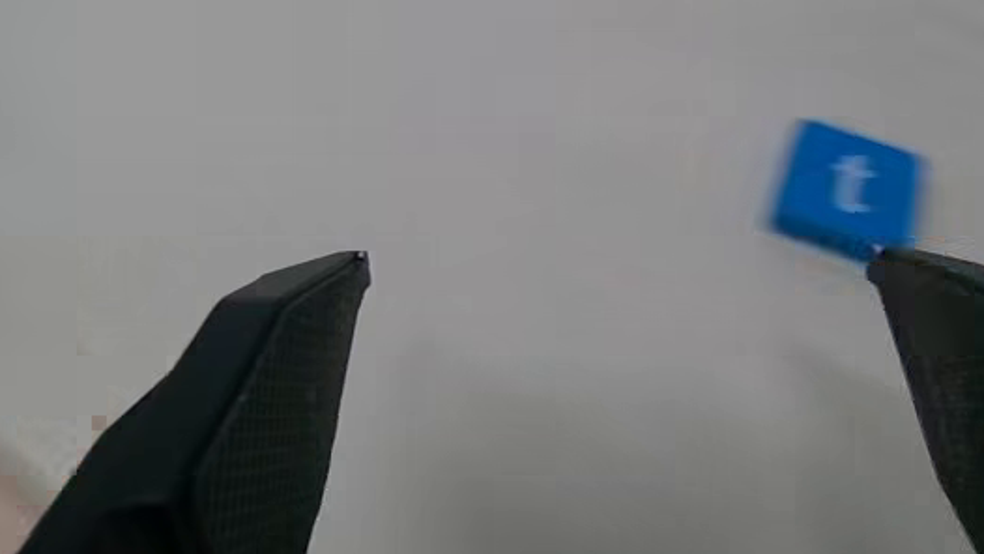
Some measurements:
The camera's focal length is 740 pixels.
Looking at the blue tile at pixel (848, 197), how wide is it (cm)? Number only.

3.2

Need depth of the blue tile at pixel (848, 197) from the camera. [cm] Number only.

18.0

